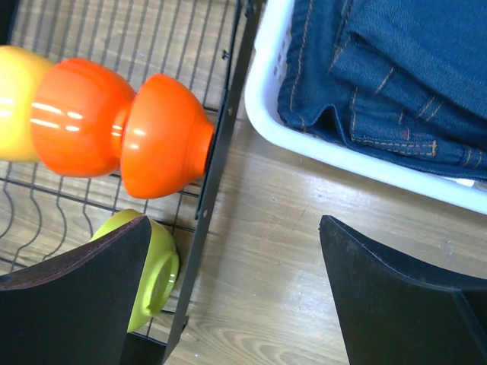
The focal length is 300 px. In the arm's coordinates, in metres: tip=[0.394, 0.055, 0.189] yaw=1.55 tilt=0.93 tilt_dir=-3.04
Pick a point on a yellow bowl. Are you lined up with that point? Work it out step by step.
Yellow bowl: at (24, 68)
Where the gripper would land if lowered vertically: (264, 210)
Offset right in the picture ≈ -0.200 m
Offset up in the picture ≈ 0.128 m
Picture right, in the arm's axes = (cos(yaw), sin(yaw)) = (cos(1.55), sin(1.55)) = (0.021, 1.000)
Picture up, in the arm's axes = (-sin(yaw), cos(yaw)) = (-1.000, 0.021)
Move = offset right · picture right + offset up · picture up = -0.200 · (0.021, 1.000) + 0.128 · (-1.000, 0.021) = (-0.132, -0.197) m
Target = tip + move = (0.394, 0.055) + (-0.132, -0.197) = (0.262, -0.142) m
Distance to move = √((-0.132)² + (-0.197)²) = 0.237 m
Lined up (within 0.02 m)? 0.237 ≥ 0.02, so no
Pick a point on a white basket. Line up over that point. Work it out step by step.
White basket: at (464, 193)
Where the gripper would land if lowered vertically: (264, 210)
Offset right in the picture ≈ 0.141 m
Offset up in the picture ≈ 0.015 m
Picture right, in the arm's axes = (cos(yaw), sin(yaw)) = (cos(1.55), sin(1.55)) = (0.021, 1.000)
Picture up, in the arm's axes = (-sin(yaw), cos(yaw)) = (-1.000, 0.021)
Move = offset right · picture right + offset up · picture up = 0.141 · (0.021, 1.000) + 0.015 · (-1.000, 0.021) = (-0.012, 0.141) m
Target = tip + move = (0.394, 0.055) + (-0.012, 0.141) = (0.382, 0.196) m
Distance to move = √((-0.012)² + 0.141²) = 0.142 m
Lined up before the move (within 0.02 m)? 0.142 ≥ 0.02, so no
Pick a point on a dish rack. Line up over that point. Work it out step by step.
Dish rack: at (196, 42)
Where the gripper would land if lowered vertically: (264, 210)
Offset right in the picture ≈ -0.072 m
Offset up in the picture ≈ 0.186 m
Picture right, in the arm's axes = (cos(yaw), sin(yaw)) = (cos(1.55), sin(1.55)) = (0.021, 1.000)
Picture up, in the arm's axes = (-sin(yaw), cos(yaw)) = (-1.000, 0.021)
Move = offset right · picture right + offset up · picture up = -0.072 · (0.021, 1.000) + 0.186 · (-1.000, 0.021) = (-0.188, -0.068) m
Target = tip + move = (0.394, 0.055) + (-0.188, -0.068) = (0.206, -0.013) m
Distance to move = √((-0.188)² + (-0.068)²) = 0.200 m
Lined up before the move (within 0.02 m)? 0.200 ≥ 0.02, so no
